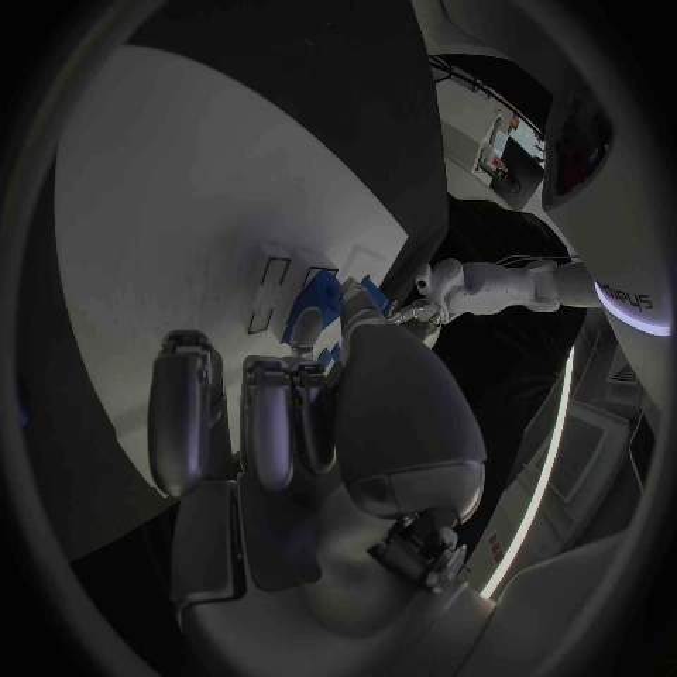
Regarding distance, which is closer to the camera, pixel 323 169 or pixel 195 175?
pixel 195 175

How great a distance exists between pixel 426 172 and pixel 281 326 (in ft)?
0.87

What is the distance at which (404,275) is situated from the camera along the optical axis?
0.46 m

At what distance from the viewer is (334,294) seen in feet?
0.51

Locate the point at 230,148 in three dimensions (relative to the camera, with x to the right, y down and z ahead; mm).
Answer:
(-49, -72, 65)

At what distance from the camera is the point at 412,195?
0.23m

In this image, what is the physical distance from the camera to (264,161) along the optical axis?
0.08m

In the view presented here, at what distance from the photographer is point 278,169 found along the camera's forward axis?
0.09m

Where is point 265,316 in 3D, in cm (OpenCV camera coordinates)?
(-5.4, -1.3, 14.4)

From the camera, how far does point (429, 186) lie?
0.25 metres

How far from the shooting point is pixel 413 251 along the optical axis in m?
0.40

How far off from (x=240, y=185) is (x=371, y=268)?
0.21 metres

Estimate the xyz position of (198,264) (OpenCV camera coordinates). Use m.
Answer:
(-0.075, -0.033, 0.087)

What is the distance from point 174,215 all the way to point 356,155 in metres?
0.13

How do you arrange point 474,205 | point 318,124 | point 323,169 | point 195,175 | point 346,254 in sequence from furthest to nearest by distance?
point 474,205, point 346,254, point 323,169, point 318,124, point 195,175

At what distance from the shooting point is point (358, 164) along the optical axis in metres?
0.13

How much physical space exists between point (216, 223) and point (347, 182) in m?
0.10

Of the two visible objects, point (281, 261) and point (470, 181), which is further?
point (470, 181)

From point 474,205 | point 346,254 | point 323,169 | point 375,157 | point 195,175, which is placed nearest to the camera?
point 195,175

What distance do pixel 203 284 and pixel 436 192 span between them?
1.276 ft

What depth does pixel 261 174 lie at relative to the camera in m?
0.09

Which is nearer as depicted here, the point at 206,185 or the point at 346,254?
the point at 206,185

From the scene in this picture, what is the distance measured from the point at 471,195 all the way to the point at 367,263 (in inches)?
60.35
